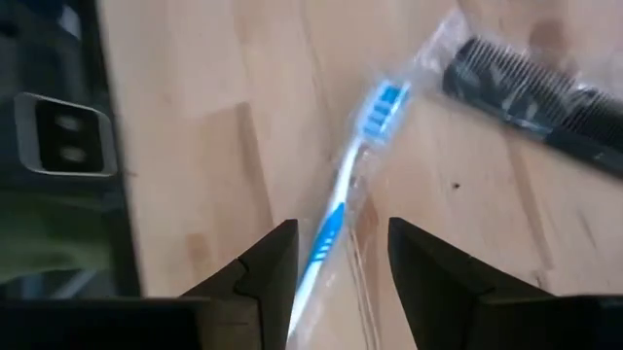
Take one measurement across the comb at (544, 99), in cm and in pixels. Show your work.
Real size ≈ 3.2 cm
Endpoints: (528, 133), (558, 72)
Size in the image = √((558 − 528)² + (133 − 72)²) = 68 px
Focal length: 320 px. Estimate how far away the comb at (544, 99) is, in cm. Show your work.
Distance from the camera = focal length × real size ÷ size in the image = 320 × 3.2 ÷ 68 = 15.1 cm
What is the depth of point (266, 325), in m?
0.063
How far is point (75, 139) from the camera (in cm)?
17.9
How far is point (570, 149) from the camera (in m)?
0.141
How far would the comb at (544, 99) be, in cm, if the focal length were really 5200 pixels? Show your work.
Distance from the camera = focal length × real size ÷ size in the image = 5200 × 3.2 ÷ 68 = 244.7 cm
